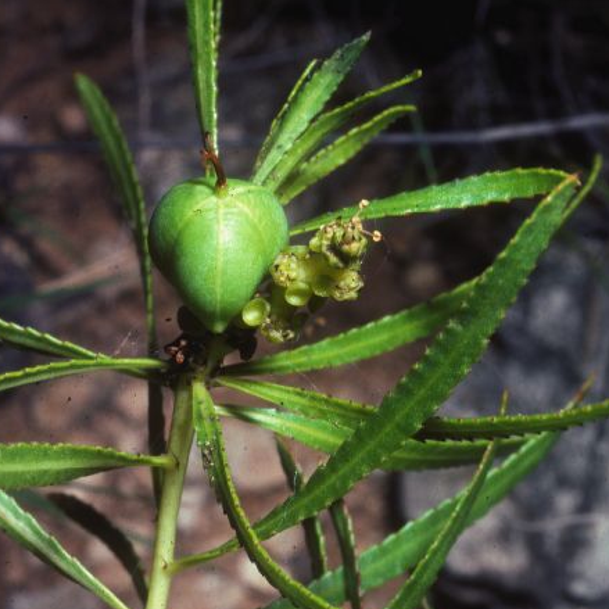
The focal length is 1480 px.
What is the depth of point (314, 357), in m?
0.144
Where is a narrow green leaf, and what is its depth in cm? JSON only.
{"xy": [371, 559], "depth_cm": 15.6}
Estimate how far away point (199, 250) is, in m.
0.128
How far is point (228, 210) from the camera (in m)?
0.129
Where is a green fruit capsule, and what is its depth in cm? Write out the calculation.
Pixel: (217, 244)
Edge pixels: (201, 321), (232, 178)
Size in pixels = √((232 - 201)² + (321 - 178)²) = 146 px
Real size ≈ 1.3 cm
Distance from the camera = focal length × real size / size in pixels = 1480 × 1.3 / 146 = 13.2 cm
